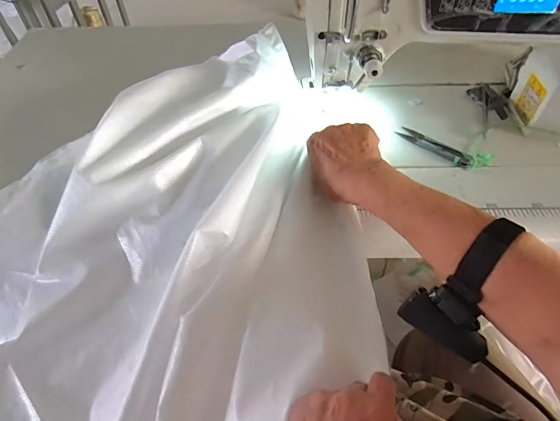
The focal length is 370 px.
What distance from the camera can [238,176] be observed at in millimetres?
378

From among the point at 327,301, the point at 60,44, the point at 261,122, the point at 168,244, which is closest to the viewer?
the point at 327,301

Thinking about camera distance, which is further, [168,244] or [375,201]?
[168,244]

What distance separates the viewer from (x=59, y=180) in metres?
0.415

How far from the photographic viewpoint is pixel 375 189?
0.340 metres

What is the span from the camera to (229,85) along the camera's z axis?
461mm

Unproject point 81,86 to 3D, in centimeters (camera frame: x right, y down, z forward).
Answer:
(-36.8, -23.0, 68.2)

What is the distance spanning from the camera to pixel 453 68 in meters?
0.565

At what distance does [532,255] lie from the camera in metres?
0.263

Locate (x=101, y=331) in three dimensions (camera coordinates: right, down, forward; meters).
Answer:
(-0.175, 0.118, 0.361)

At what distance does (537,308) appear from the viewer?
0.255 meters

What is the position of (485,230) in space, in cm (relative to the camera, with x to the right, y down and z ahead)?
(15.8, 1.5, 28.3)

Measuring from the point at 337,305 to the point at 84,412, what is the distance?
24.1 cm

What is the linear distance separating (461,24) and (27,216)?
1.584 feet

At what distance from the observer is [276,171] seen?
1.325 ft

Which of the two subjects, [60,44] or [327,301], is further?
[60,44]

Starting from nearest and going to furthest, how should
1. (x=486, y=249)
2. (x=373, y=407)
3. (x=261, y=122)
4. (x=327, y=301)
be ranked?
1. (x=373, y=407)
2. (x=486, y=249)
3. (x=327, y=301)
4. (x=261, y=122)

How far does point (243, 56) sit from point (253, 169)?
7.30 inches

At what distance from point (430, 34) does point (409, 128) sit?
144 millimetres

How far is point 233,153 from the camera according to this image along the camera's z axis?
0.409 m

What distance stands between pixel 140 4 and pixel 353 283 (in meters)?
2.339

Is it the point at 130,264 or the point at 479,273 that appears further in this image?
the point at 130,264

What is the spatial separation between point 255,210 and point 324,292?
106mm
